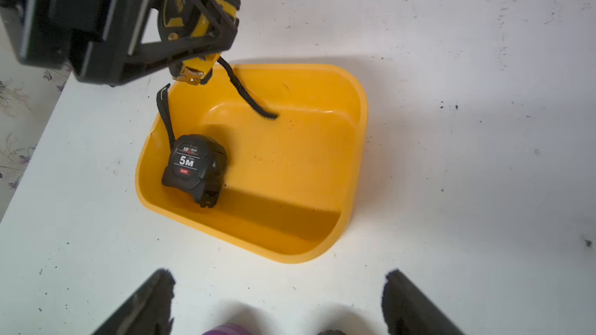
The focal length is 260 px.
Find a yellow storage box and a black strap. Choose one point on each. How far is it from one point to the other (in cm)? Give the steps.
Yellow storage box: pixel (301, 164), depth ≈ 28.7 cm
Black strap: pixel (247, 96), depth ≈ 31.8 cm
Difference in the image plane ≈ 9.5 cm
Depth difference = 31.8 - 28.7 = 3.1 cm
Total distance = √(difference in the image plane² + depth difference²) = √(9.5² + 3.1²) = 10.0 cm
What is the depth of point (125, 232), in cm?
36.2
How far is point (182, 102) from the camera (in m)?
0.354
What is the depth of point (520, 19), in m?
0.250
